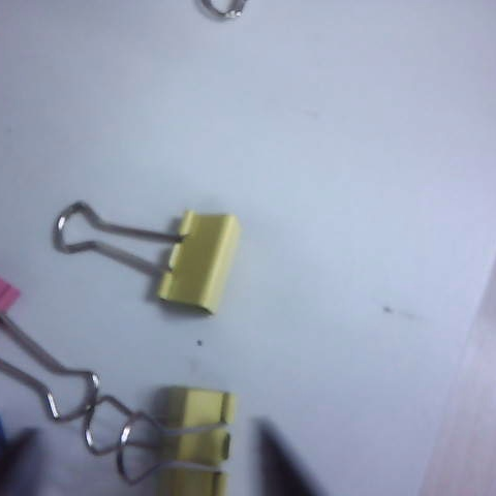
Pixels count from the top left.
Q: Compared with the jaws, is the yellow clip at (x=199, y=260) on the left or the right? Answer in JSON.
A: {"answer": "right"}
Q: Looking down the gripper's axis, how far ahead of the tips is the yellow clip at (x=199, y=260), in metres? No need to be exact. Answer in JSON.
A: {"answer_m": 0.04}
